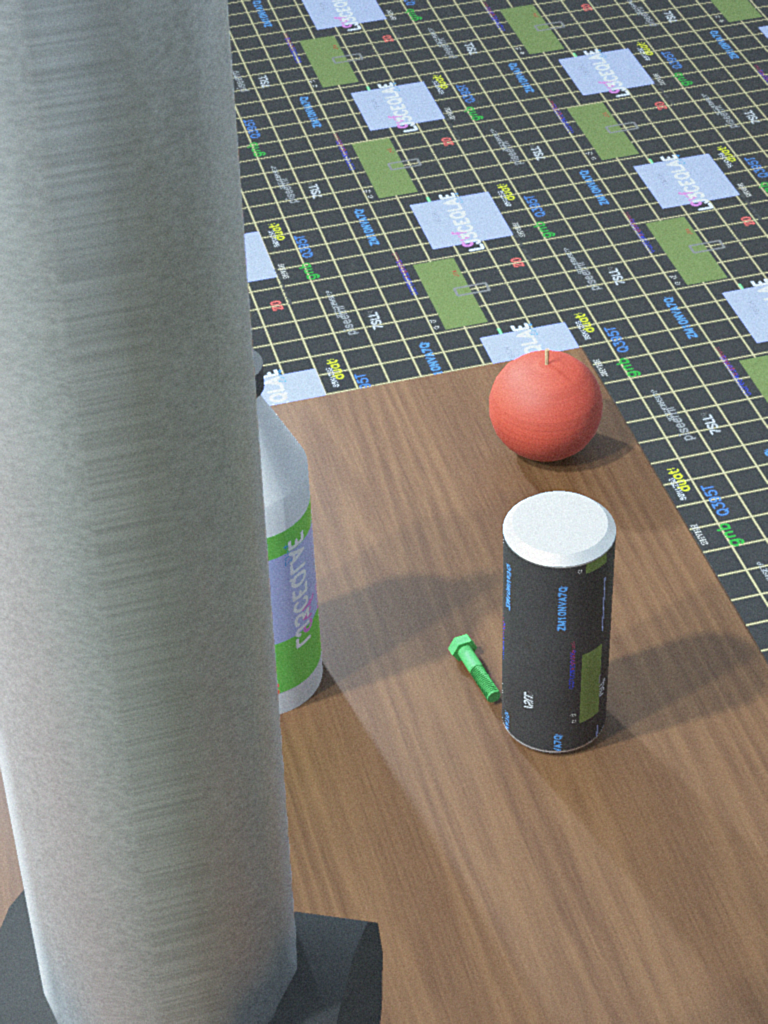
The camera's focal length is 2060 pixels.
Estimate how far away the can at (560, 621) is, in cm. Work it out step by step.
True size ~ 5.2 cm
Opposite edges: (502, 621), (610, 622)
Size in pixels = sqrt((610 - 502)**2 + (622 - 621)**2) = 108 px
Distance from the camera = focal length * true size / size in pixels = 2060 * 5.2 / 108 = 99.2 cm
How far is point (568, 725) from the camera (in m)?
1.02
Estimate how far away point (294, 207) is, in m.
2.79
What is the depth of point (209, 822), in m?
0.56
